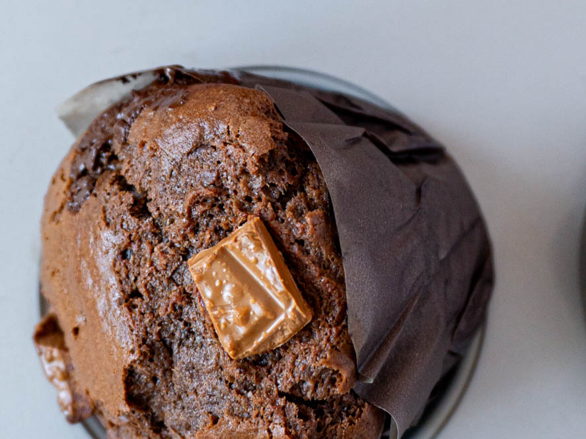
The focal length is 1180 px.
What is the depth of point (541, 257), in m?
0.24
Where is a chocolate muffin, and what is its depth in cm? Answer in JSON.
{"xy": [230, 303], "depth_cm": 18.2}
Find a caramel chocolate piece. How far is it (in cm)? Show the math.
Pixel: (249, 292)
Edge pixels: (228, 236), (271, 350)
Size in the image = √((271 − 228)² + (350 − 236)²) = 122 px
Real size ≈ 1.9 cm
Depth = focal length × real size / size in the image = 1180 × 1.9 / 122 = 18.4 cm
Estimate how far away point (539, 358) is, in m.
0.24
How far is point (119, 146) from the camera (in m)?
0.20
